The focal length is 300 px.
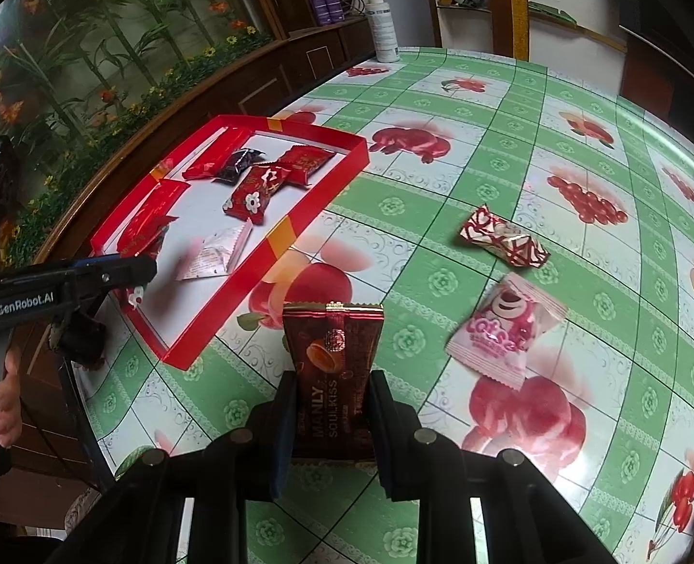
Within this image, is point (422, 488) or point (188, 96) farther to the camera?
point (188, 96)

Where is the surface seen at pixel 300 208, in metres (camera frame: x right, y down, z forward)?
(-0.036, -0.059, 0.231)

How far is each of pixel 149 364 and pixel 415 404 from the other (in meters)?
0.22

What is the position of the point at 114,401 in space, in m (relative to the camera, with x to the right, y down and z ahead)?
(-0.219, 0.109, 0.198)

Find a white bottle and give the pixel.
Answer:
(384, 29)

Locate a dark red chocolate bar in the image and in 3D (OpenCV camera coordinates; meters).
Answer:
[333, 362], at (-0.005, 0.031, 0.112)

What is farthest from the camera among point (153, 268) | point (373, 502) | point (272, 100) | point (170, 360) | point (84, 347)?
point (272, 100)

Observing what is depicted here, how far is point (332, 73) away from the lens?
0.45 m

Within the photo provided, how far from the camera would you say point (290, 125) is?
0.30 metres

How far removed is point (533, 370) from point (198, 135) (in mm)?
466

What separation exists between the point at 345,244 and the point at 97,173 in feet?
3.00

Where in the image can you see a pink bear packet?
(504, 333)

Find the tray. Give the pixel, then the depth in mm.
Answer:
[316, 135], 293 mm

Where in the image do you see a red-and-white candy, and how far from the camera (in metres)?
(500, 236), 0.182 metres

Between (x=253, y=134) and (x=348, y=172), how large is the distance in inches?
7.14

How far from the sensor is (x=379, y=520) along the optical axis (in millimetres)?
126

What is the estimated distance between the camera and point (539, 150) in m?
0.25

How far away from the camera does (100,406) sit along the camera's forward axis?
19.8 centimetres

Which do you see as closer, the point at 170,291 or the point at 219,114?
the point at 170,291

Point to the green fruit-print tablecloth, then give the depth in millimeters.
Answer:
(504, 130), 279 millimeters

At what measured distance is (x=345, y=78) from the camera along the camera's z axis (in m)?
0.43

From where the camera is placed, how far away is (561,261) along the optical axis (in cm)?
18.4

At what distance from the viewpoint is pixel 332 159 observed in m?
0.29
